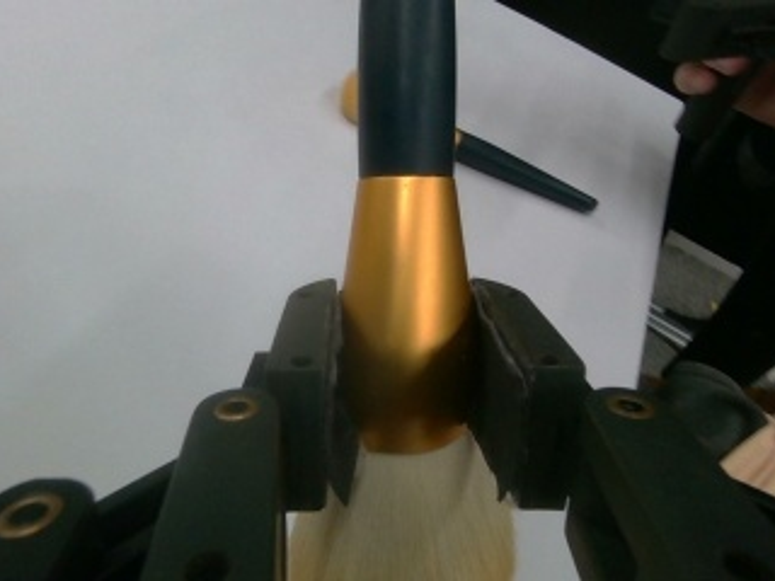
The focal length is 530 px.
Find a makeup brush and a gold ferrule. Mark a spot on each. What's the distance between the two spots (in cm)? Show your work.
Makeup brush: pixel (422, 526), depth ≈ 7.9 cm
Gold ferrule: pixel (405, 296), depth ≈ 7.9 cm
Gap across the image ≈ 3.5 cm
Depth gap = 7.9 - 7.9 = 0.0 cm
Straight-line distance = sqrt(gap across the image^2 + depth gap^2) = sqrt(3.5^2 + 0.0^2) = 3.5 cm
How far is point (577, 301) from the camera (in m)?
0.285
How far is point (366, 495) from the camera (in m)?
0.080
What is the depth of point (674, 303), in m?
1.512
